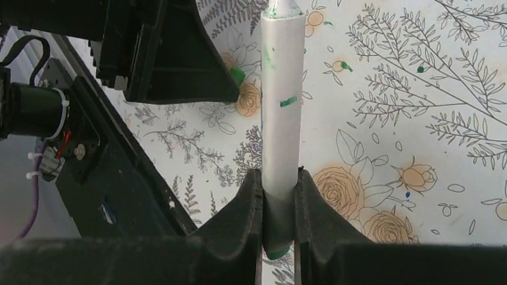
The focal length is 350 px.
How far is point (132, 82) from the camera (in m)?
0.21
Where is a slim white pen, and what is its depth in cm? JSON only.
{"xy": [283, 20], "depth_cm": 9.0}
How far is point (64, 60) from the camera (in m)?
0.47
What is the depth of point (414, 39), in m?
0.21
